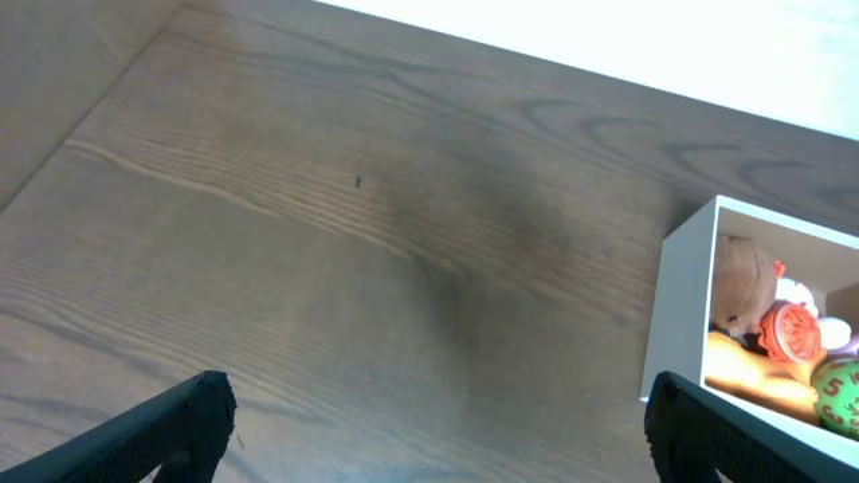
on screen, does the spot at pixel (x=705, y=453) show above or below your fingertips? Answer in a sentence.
In the picture, the spot at pixel (x=705, y=453) is below the fingertips.
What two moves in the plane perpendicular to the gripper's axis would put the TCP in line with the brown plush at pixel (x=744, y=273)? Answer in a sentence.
You'd move 28.1 centimetres to the right and 12.4 centimetres down.
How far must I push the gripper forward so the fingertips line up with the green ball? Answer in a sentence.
I'd say 20.6 centimetres.
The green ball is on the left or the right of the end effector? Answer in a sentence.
That's right.
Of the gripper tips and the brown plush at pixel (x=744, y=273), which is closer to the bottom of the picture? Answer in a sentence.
The gripper tips are nearer the bottom of the picture than the brown plush at pixel (x=744, y=273).
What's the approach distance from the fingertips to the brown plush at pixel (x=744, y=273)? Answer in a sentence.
That'd be 26.7 centimetres.
